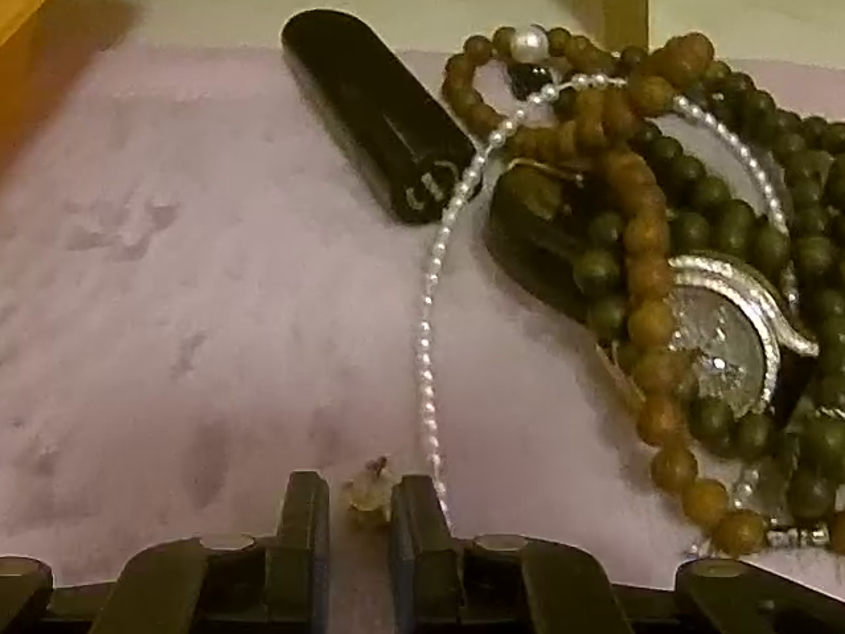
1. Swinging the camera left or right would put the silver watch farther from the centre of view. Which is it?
left
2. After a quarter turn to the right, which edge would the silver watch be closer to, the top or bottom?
bottom
